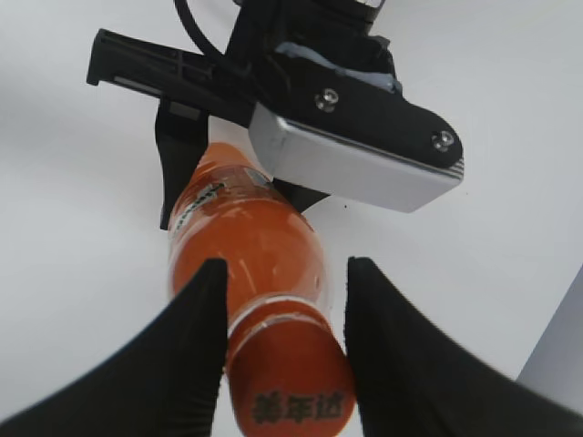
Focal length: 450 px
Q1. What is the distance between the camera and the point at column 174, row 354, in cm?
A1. 7.6 cm.

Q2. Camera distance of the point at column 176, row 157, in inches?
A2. 8.1 in.

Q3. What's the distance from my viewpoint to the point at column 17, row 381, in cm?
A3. 32.1 cm.

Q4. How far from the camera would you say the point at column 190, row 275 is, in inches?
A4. 5.8 in.

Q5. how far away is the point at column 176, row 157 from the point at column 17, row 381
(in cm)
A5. 23.6 cm.

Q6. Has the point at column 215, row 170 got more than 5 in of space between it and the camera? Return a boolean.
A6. True

